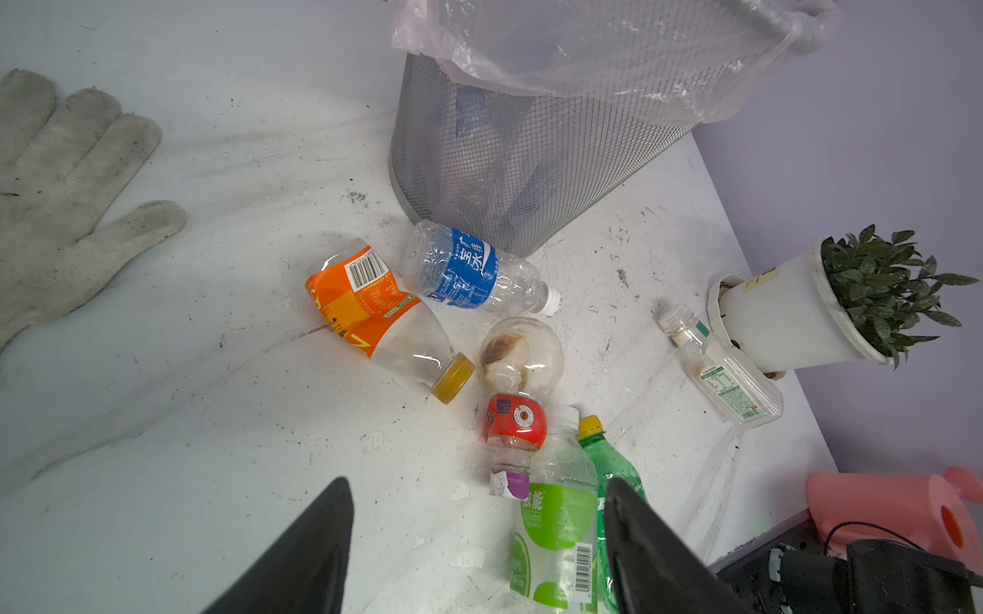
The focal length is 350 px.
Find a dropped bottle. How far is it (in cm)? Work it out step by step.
Location: (455, 269)
Edges: (471, 308), (493, 248)
Size in pixels = √((493 − 471)² + (308 − 248)²) = 64 px
True size ≈ 5.5 cm
Distance from the camera = focal length × true size / size in pixels = 350 × 5.5 / 64 = 30.1 cm
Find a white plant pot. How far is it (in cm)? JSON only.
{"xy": [786, 321], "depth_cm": 45.5}
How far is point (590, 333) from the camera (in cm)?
42.0
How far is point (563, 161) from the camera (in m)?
0.244
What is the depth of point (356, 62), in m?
0.414
